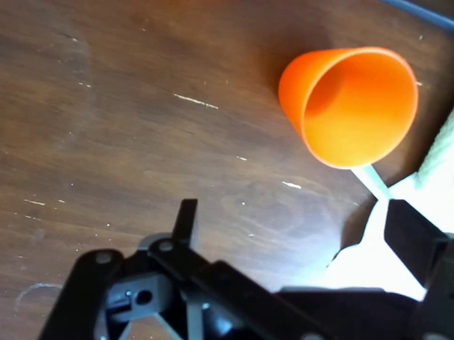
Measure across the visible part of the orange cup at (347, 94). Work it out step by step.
Actual size ≈ 8.4 cm
Opposite edges: (344, 48), (354, 168)
Apparent size = √((354 − 344)² + (168 − 48)²) = 120 px
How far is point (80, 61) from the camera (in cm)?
25.4
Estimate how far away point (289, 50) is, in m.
0.276
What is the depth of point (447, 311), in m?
0.077
